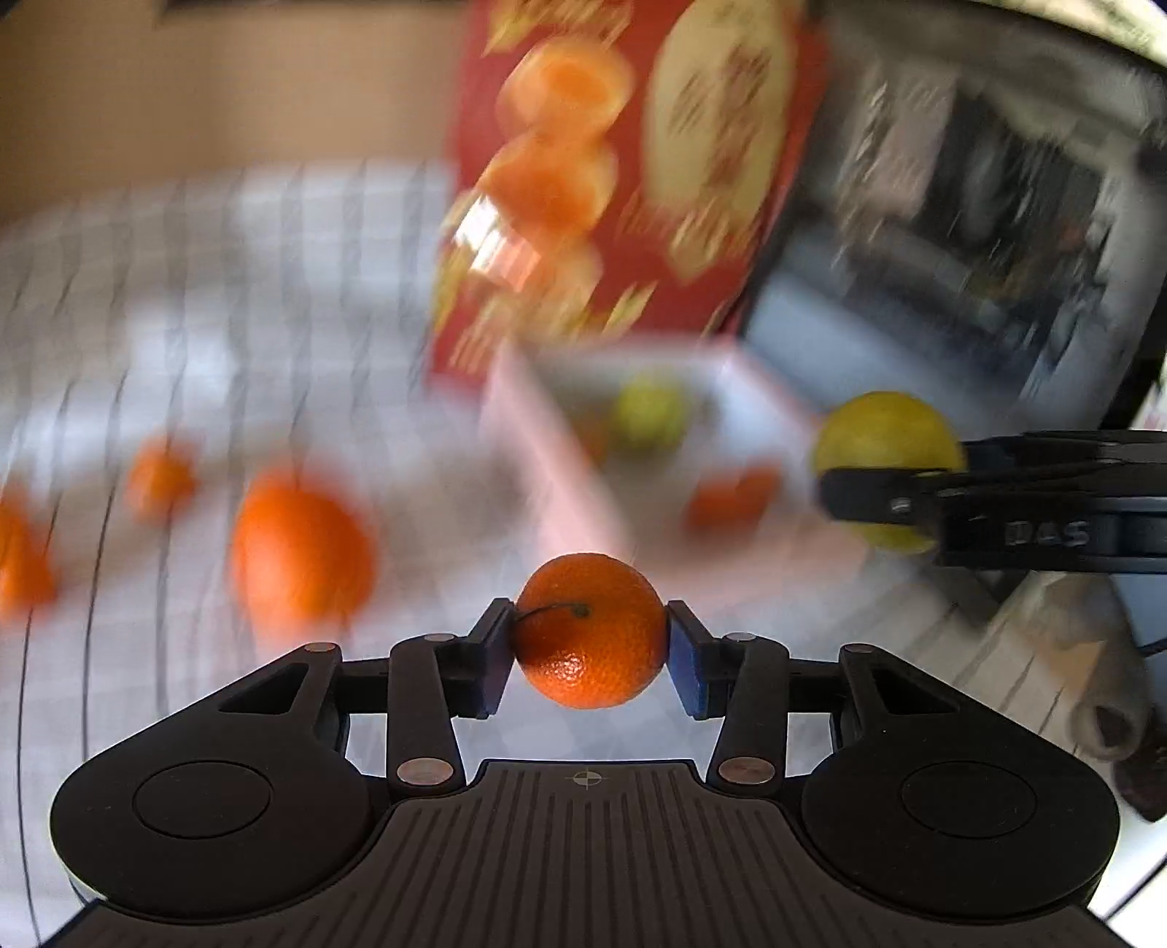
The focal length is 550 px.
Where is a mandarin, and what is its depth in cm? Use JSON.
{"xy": [589, 636], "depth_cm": 12.7}
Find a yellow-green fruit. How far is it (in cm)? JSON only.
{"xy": [881, 429], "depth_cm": 15.8}
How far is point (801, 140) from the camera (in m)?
0.352
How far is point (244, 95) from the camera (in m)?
0.252
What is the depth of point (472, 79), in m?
0.275
